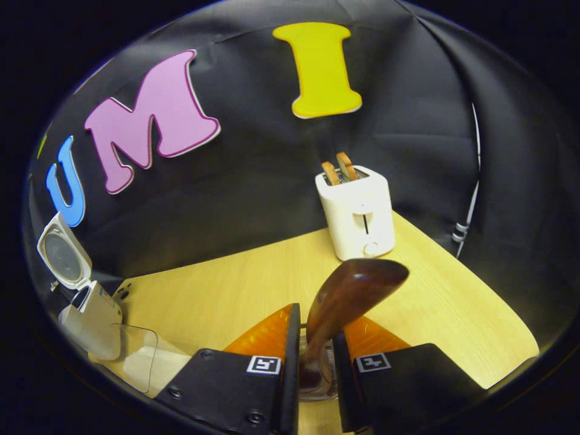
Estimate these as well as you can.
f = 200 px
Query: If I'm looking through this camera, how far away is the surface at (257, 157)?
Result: 15.8 inches
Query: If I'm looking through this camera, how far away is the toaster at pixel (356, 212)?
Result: 11.4 inches
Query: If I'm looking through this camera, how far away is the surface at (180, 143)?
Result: 13.2 inches
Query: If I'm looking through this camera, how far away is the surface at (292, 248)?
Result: 19.4 inches
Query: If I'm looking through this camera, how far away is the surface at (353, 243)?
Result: 12.7 inches
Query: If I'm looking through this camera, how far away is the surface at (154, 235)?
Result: 18.6 inches
